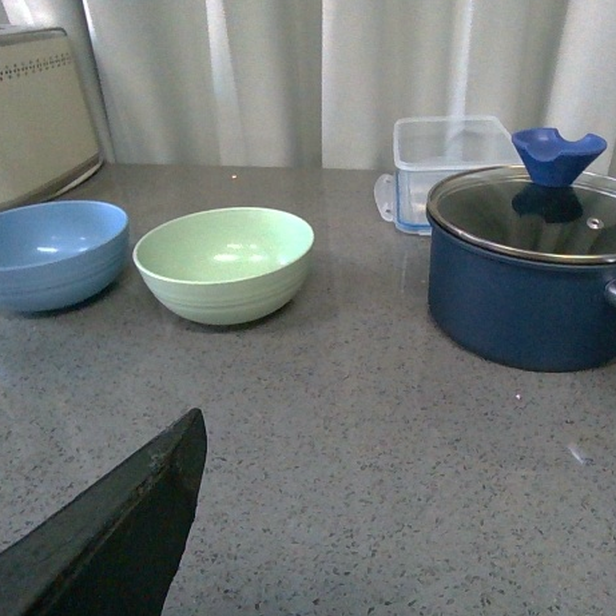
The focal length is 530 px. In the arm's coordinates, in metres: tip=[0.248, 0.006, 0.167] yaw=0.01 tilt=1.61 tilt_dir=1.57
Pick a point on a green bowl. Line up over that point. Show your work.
Green bowl: pixel (221, 265)
Going straight down, the gripper lands: below the image
Offset right in the image ~ -0.144 m
Offset up in the image ~ 0.353 m
Image right, in the arm's axes = (cos(yaw), sin(yaw)) = (cos(0.01), sin(0.01)) = (1.000, 0.010)
Image up, in the arm's axes = (-sin(yaw), cos(yaw)) = (-0.010, 1.000)
Move = offset right * image right + offset up * image up = -0.144 * (1.000, 0.010) + 0.353 * (-0.010, 1.000) = (-0.148, 0.352) m
New position = tip + move = (0.248, 0.006) + (-0.148, 0.352) = (0.100, 0.358) m
Length of the move = sqrt((-0.148)**2 + 0.352**2) = 0.382 m
Lined up before moving (within 0.02 m)? 0.382 >= 0.02, so no
